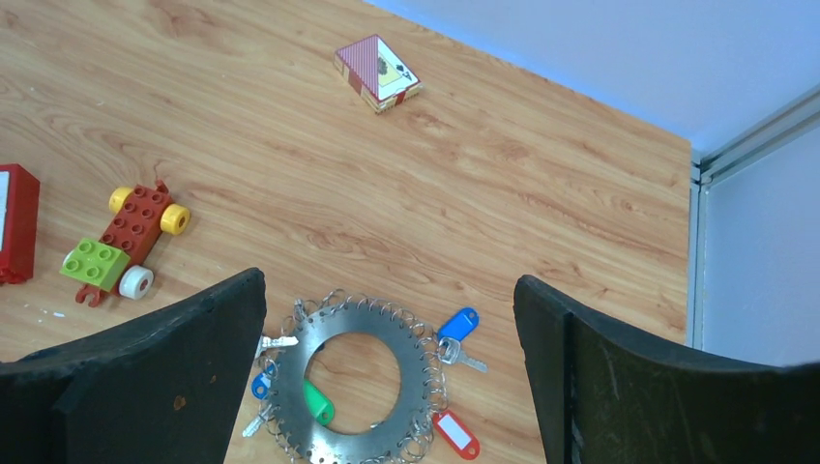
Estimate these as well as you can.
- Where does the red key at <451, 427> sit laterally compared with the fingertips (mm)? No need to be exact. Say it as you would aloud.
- Right: forty-six millimetres.
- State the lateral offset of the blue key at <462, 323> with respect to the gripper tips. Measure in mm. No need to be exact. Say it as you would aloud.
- Right: sixty-one millimetres.
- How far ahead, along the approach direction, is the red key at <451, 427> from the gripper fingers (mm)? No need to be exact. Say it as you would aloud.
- Seventeen millimetres.
